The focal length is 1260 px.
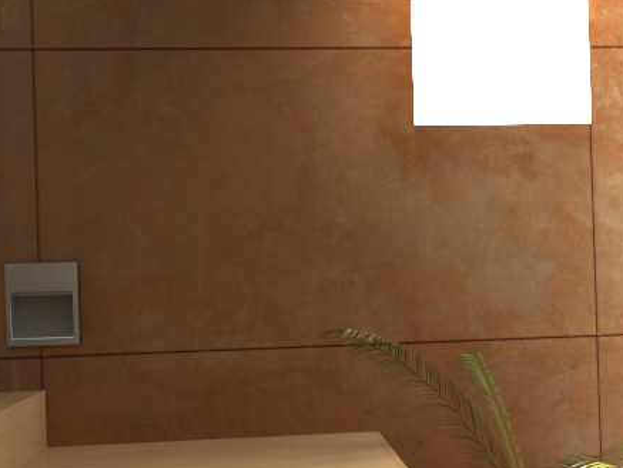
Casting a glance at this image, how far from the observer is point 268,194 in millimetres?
4144

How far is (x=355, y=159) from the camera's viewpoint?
164 inches

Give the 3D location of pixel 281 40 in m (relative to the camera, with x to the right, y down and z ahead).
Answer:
(-0.09, -0.63, 4.17)

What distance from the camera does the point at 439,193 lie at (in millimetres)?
4164

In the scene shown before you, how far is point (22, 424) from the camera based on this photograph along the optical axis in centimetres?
369

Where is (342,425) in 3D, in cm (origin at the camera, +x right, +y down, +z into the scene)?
(10, 63, 412)

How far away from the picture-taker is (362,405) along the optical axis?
413 centimetres

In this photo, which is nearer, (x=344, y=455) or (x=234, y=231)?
(x=344, y=455)

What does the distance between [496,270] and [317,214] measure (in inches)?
24.5

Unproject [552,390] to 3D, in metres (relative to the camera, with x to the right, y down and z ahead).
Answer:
(0.80, 0.52, 4.15)

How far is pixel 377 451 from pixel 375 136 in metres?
1.09

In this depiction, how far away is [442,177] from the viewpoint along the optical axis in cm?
416

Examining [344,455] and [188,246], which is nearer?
[344,455]

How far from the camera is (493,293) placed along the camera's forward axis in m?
4.16

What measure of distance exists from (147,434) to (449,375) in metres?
0.99

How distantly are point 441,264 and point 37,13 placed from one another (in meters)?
1.51

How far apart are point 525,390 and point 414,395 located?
37cm

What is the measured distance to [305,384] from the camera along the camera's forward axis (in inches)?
162

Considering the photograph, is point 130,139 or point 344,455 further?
point 130,139

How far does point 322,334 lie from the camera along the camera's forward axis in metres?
4.13

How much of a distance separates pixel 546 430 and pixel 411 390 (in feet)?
1.56
